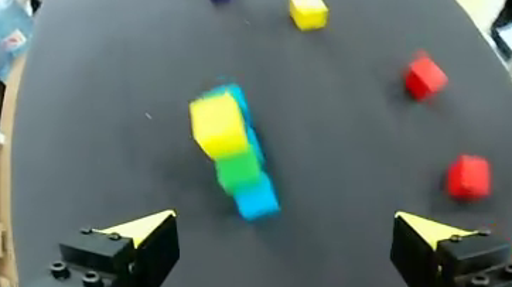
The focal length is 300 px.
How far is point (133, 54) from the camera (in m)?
0.34
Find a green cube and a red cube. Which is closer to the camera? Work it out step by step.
Green cube: at (239, 168), depth ~ 21.2 cm
Red cube: at (426, 79), depth ~ 27.9 cm
Compare the depths: 21.2 < 27.9
Closer to the camera: green cube
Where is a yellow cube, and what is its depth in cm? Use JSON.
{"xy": [309, 10], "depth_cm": 32.5}
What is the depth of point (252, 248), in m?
0.24
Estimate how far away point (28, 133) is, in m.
0.30
